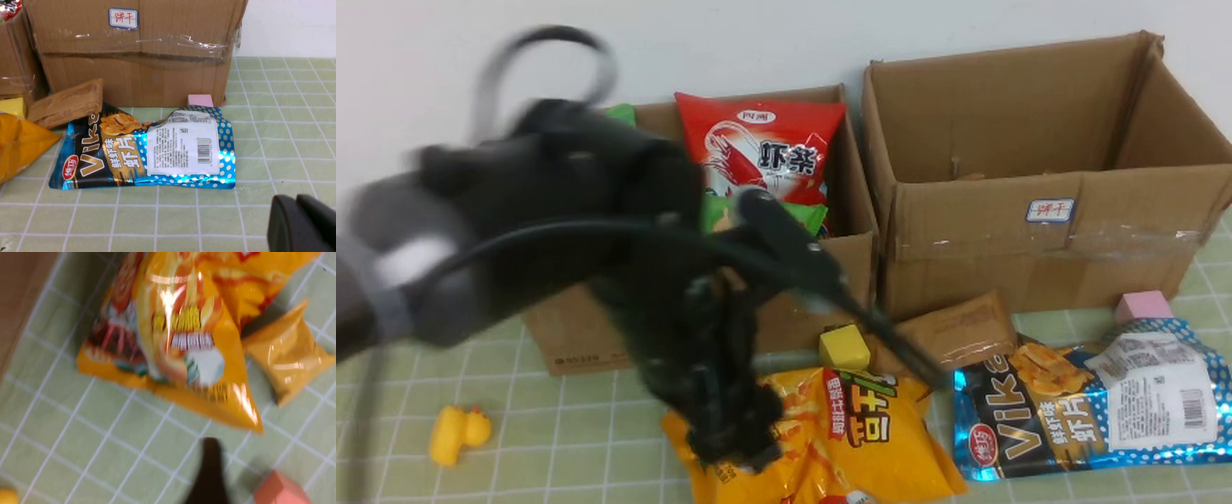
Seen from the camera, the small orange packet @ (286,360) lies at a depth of 10.3 inches.
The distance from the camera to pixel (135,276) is 8.0 inches.
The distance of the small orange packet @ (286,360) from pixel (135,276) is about 5.5 inches.
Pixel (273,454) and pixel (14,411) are 10.2 inches apart.
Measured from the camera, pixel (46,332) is 11.9 inches away.
